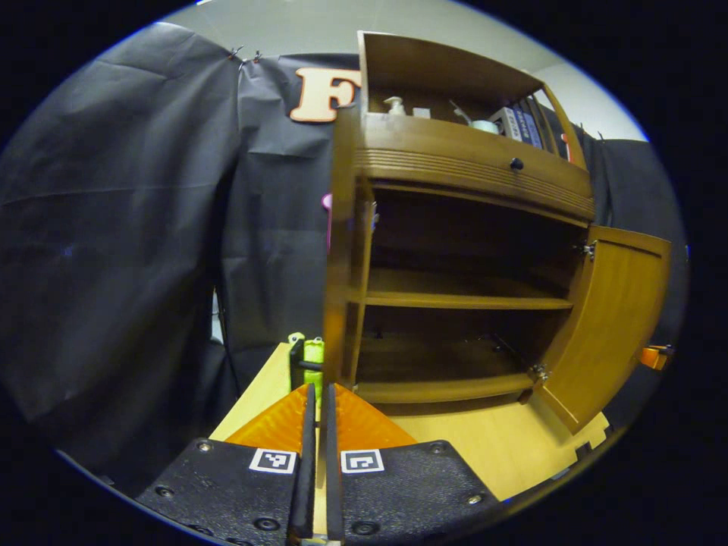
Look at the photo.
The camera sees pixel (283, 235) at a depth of 70.3 cm.
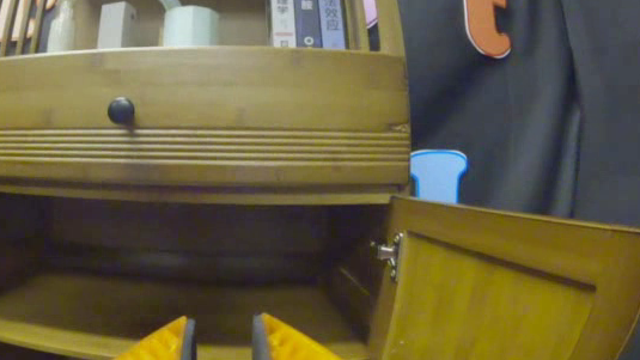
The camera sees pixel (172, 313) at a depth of 46.9 cm.
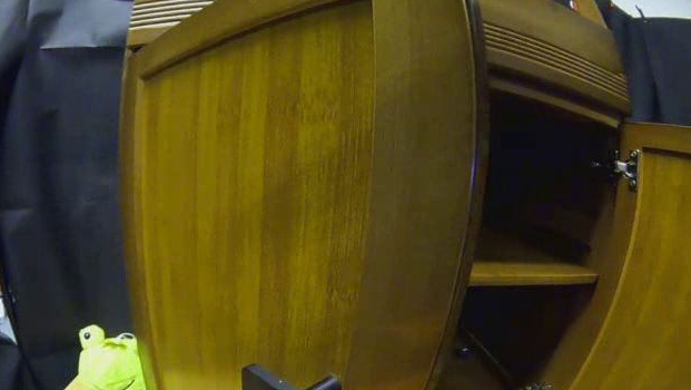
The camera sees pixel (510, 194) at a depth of 57.1 cm.
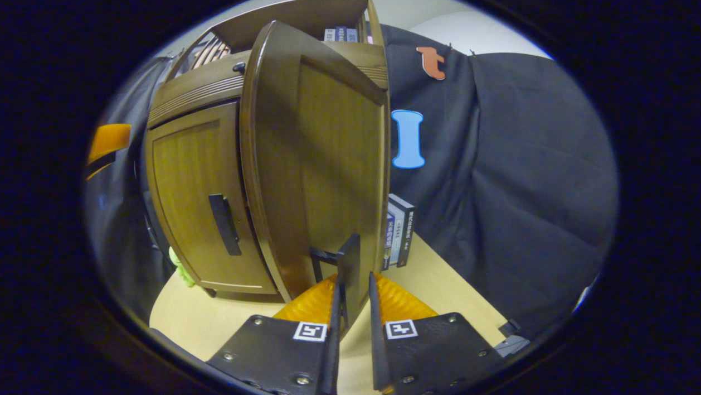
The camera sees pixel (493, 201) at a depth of 70.5 cm.
